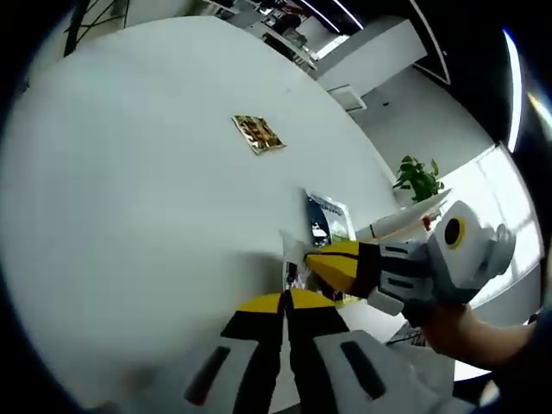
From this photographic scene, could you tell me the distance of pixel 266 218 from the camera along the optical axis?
179mm

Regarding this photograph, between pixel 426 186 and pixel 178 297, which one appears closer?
pixel 178 297

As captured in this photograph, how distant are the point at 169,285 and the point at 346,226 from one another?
0.255 meters

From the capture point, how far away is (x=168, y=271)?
9.9cm

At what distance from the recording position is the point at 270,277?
0.152 m

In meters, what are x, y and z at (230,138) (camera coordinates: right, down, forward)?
(-0.056, -0.078, 0.193)

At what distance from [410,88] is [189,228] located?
3956 mm

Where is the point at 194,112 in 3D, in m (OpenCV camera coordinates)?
(-0.096, -0.106, 0.170)

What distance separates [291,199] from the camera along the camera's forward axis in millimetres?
217

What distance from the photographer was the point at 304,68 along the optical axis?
220.1 centimetres

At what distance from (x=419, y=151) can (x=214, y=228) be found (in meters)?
2.979

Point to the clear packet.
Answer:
(295,259)

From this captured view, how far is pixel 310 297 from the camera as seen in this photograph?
0.092 m

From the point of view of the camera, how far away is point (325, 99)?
728mm

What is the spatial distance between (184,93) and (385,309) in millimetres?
308

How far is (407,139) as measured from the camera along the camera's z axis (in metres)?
2.203

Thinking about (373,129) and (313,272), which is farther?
(373,129)

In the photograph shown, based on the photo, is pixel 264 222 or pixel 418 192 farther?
pixel 418 192
